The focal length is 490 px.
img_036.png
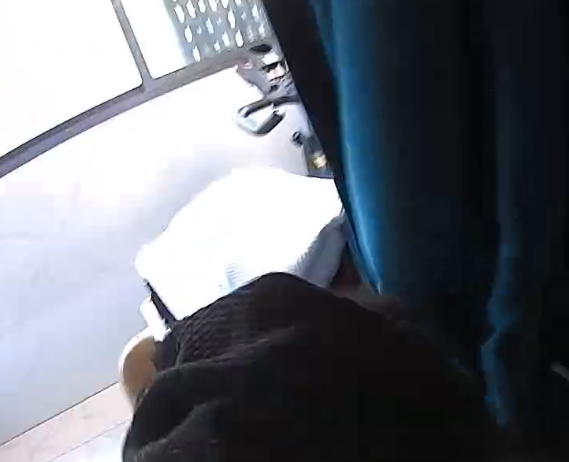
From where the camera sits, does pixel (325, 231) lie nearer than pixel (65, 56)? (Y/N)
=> Y
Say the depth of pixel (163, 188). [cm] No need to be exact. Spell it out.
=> one hundred seventy-seven centimetres
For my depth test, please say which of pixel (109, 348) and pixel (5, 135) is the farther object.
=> pixel (109, 348)
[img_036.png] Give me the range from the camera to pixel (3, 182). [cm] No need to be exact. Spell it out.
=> one hundred fifty-one centimetres
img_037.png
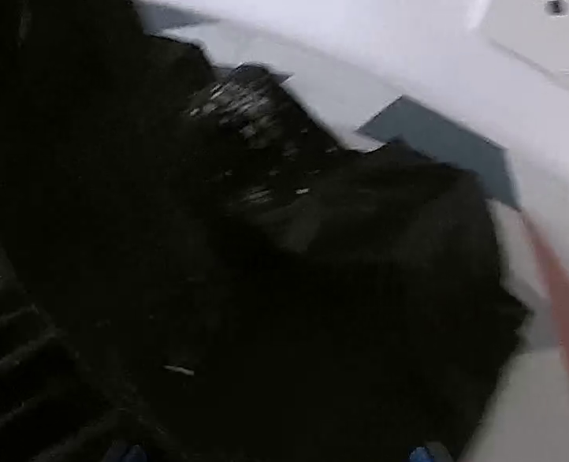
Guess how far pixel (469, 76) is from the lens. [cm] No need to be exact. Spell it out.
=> thirty-one centimetres
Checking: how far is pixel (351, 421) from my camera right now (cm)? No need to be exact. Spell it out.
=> fifteen centimetres
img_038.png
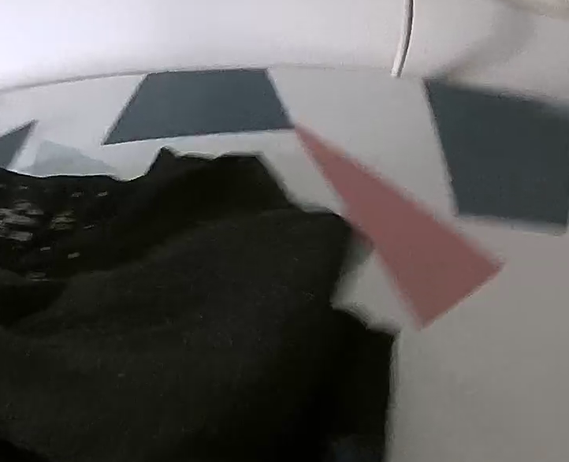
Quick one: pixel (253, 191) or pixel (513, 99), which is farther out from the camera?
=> pixel (513, 99)
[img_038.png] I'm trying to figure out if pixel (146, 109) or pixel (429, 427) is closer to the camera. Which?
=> pixel (429, 427)
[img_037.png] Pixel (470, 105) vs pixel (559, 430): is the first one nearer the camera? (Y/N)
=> N
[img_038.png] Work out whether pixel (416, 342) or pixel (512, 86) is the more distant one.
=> pixel (512, 86)
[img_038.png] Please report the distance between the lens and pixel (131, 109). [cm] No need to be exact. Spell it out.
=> twenty-eight centimetres
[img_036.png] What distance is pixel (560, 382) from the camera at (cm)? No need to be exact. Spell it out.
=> forty-eight centimetres
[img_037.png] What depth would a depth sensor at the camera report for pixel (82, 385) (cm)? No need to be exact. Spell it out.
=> fourteen centimetres
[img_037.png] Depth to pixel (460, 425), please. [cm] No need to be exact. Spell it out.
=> sixteen centimetres
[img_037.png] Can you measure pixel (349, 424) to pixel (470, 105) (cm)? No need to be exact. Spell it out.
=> twenty-six centimetres
